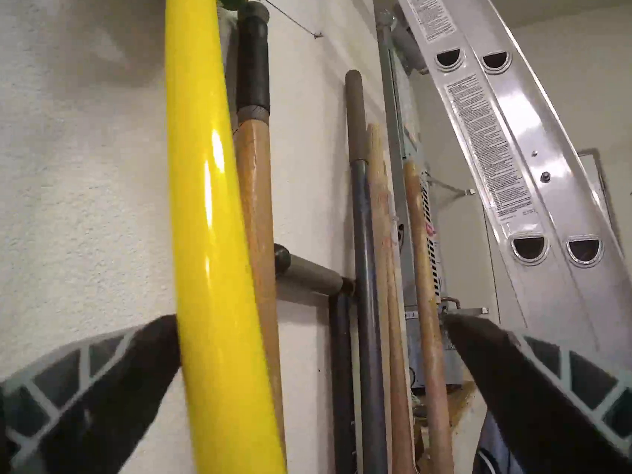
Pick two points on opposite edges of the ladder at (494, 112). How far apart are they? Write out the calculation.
Actual size: about 13.6 cm
Opposite edges: (454, 130), (544, 91)
Apparent size = sqrt((544 - 454)^2 + (130 - 91)^2) = 98 px
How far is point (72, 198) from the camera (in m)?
0.23
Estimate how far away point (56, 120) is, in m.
0.22
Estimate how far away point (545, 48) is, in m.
2.77
